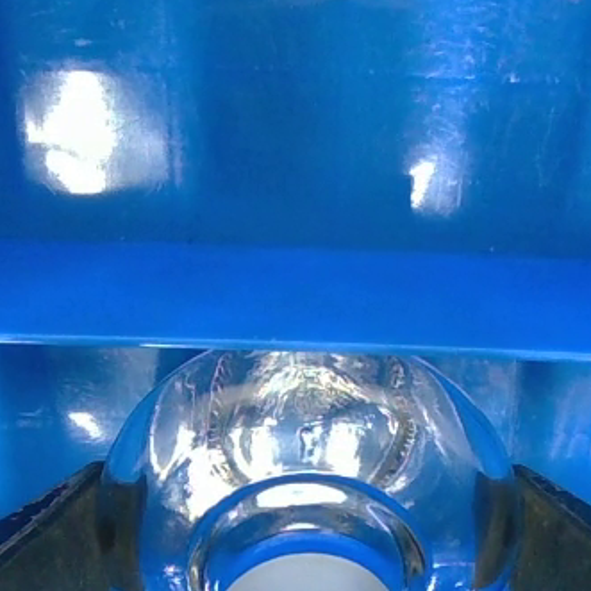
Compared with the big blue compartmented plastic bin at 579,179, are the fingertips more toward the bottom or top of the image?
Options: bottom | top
bottom
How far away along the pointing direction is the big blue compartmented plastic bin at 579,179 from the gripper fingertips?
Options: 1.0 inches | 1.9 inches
1.9 inches
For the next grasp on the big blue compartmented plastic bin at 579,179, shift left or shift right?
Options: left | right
right
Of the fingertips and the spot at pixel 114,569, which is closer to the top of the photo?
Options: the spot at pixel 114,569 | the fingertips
the fingertips
